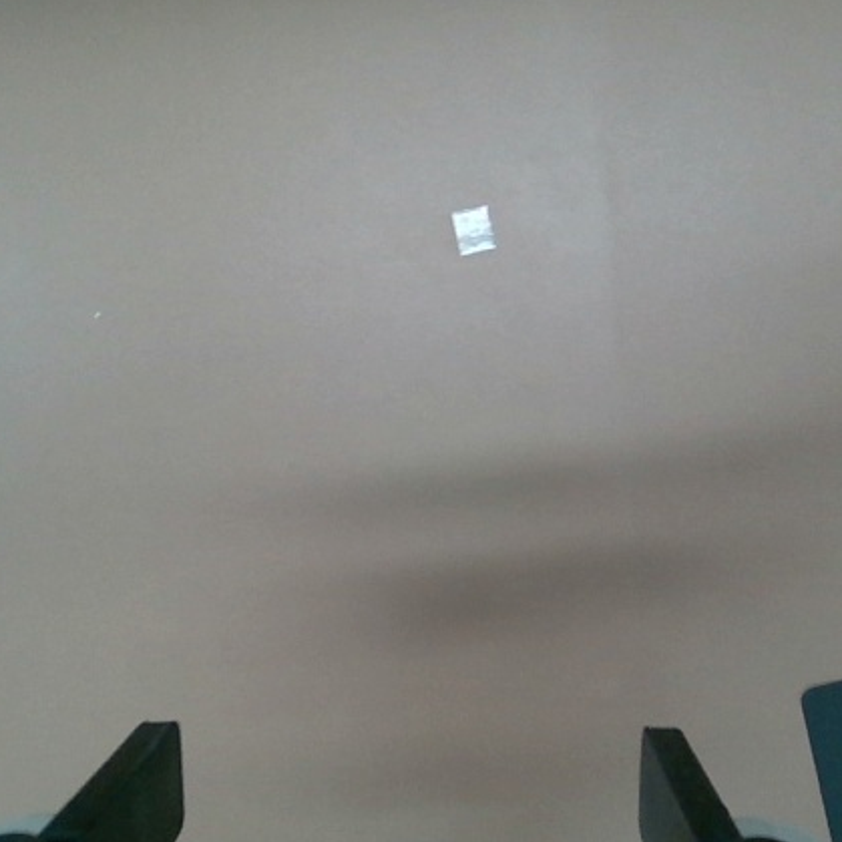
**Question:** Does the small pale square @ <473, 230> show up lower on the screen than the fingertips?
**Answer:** no

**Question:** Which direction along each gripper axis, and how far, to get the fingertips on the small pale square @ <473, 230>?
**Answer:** right 1.7 cm, up 17.9 cm, forward 38.9 cm

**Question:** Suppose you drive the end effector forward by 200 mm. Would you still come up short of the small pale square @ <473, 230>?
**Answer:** yes

